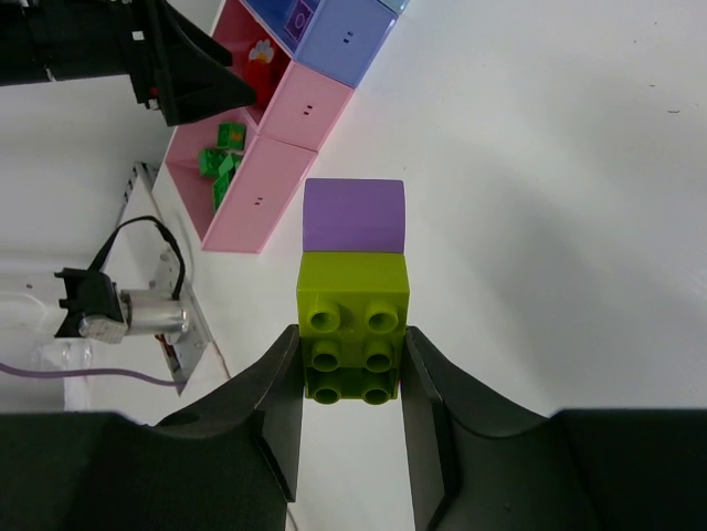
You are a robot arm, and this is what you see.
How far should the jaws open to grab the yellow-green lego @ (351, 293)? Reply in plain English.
Around 3.0 centimetres across.

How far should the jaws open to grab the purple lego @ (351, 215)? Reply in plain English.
Around 3.1 centimetres across.

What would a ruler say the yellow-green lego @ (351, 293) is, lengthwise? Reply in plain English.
I make the yellow-green lego @ (351, 293) about 4.6 centimetres.

